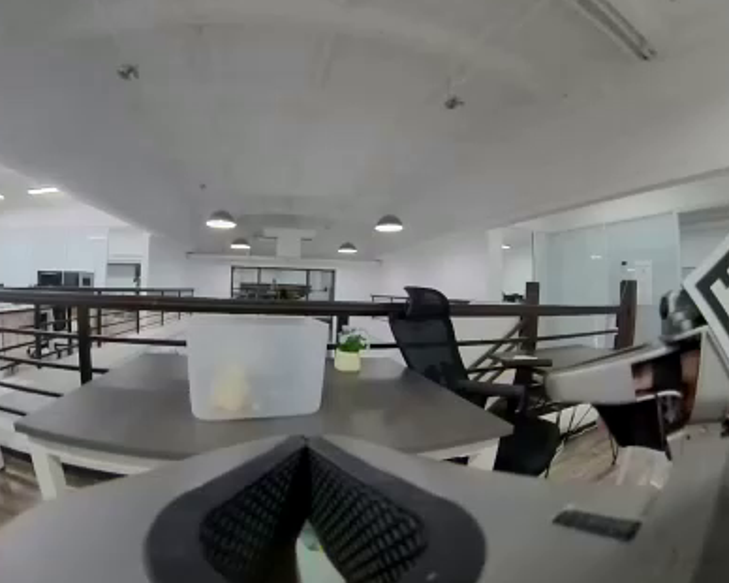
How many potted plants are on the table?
One potted plant
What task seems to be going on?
A gripper seems to be handling objects around a table with a plastic bin, though the exact goal isn't clear.
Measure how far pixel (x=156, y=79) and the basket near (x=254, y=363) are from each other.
~3.44m
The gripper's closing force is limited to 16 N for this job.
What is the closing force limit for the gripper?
16 N
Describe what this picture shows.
A wide-angle view past a dark gripper shows a grey table with a translucent plastic bin and a small potted plant on it, with a black office chair, dark railings and hanging lamps in a bright white office.
